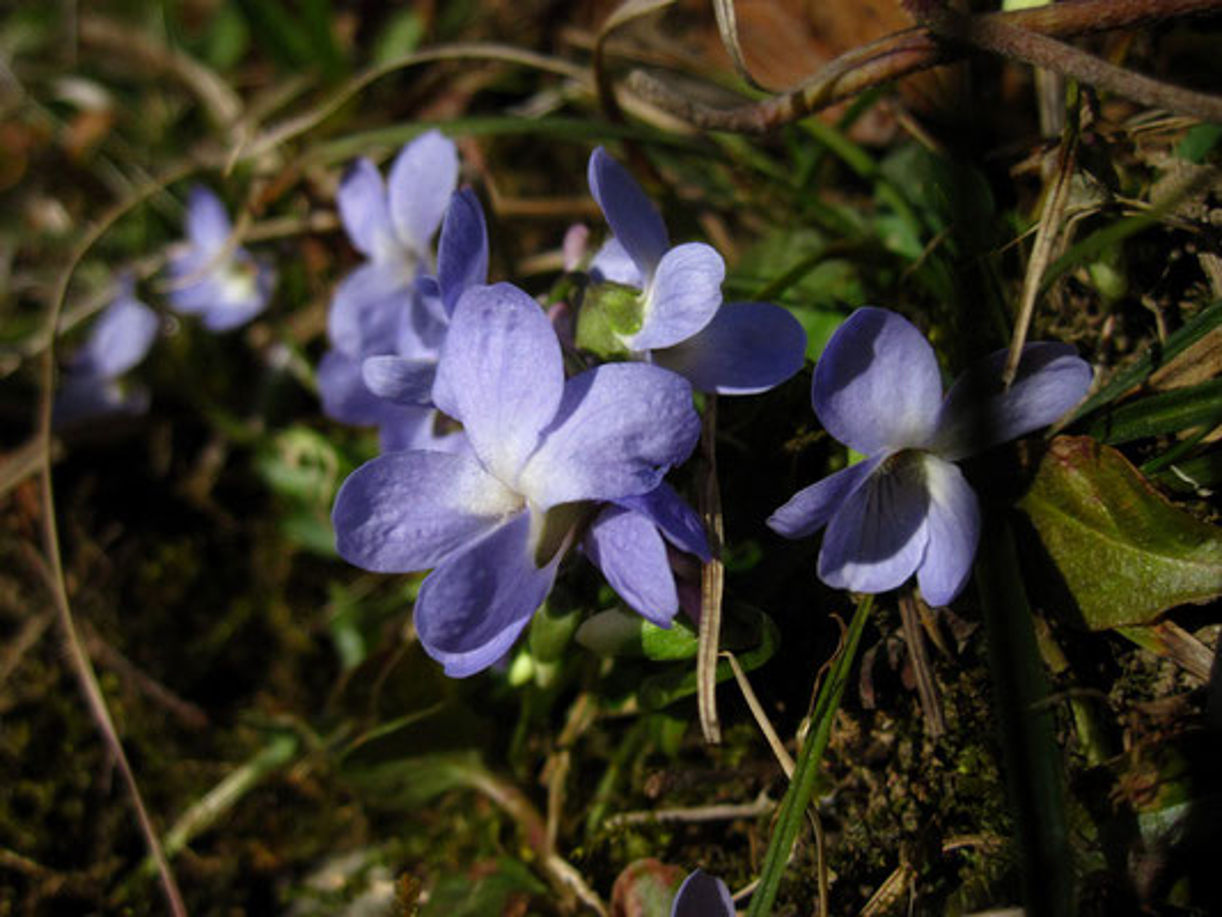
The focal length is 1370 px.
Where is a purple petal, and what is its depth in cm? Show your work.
Position in the image: (500, 374)
Endpoints: (496, 285), (507, 482)
Size in pixels = sqrt((507 - 496)^2 + (482 - 285)^2) = 197 px
True size ≈ 1.1 cm
Distance = focal length * true size / size in pixels = 1370 * 1.1 / 197 = 7.6 cm
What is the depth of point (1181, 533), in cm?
7.9
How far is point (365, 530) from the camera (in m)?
0.08
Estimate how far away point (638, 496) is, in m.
0.07
